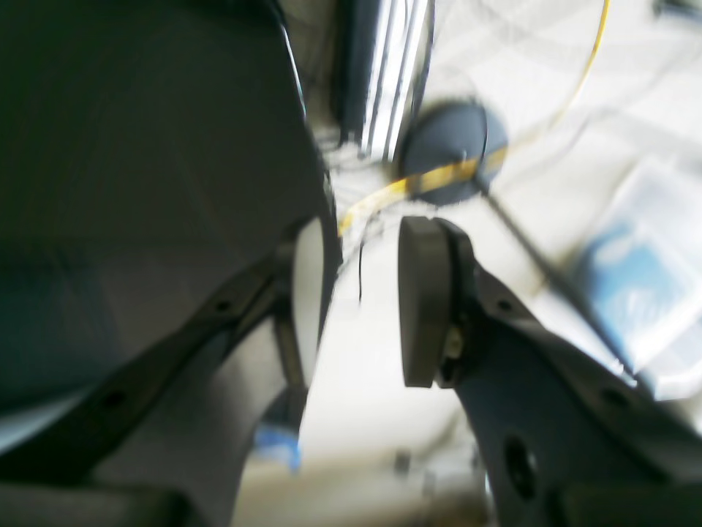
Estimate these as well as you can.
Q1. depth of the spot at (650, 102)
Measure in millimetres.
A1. 751 millimetres.

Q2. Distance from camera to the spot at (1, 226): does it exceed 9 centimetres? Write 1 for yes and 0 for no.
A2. 1

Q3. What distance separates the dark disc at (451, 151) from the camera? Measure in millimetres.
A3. 709 millimetres.

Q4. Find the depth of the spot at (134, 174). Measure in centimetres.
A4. 21.3 centimetres.

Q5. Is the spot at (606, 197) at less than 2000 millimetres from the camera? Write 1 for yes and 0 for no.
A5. 1

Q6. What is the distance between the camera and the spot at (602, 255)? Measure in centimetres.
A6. 98.3 centimetres.

